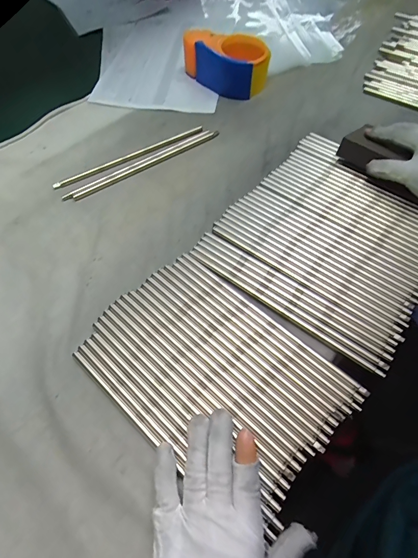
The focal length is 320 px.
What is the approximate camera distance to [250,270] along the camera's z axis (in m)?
0.352

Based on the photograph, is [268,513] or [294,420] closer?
[268,513]

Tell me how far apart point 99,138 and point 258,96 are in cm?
26.3

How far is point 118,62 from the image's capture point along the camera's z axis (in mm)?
588

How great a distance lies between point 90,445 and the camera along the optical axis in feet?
0.891

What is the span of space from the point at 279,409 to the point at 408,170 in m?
0.288

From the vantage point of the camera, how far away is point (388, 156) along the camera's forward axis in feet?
1.271

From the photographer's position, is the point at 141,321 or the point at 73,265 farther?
the point at 73,265

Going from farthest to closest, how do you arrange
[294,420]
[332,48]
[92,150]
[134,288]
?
1. [332,48]
2. [92,150]
3. [134,288]
4. [294,420]

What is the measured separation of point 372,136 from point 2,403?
49.3 cm

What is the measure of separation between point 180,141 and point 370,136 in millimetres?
252

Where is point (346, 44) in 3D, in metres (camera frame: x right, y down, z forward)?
(0.259, -0.440, 0.608)

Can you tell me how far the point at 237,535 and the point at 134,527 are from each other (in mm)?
81

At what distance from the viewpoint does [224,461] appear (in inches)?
9.65

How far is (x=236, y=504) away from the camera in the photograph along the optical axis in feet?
0.750

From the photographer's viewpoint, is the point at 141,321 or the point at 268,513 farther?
the point at 141,321

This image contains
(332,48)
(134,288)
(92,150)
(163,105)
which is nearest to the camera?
(134,288)

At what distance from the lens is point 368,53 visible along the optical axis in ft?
1.838

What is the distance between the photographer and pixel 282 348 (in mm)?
305

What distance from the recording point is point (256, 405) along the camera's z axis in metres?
0.281

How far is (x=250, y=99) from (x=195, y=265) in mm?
331

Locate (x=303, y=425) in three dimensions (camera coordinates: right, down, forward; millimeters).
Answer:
(79, 122, 272)

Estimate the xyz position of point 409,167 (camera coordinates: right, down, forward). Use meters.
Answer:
(0.218, -0.121, 0.353)
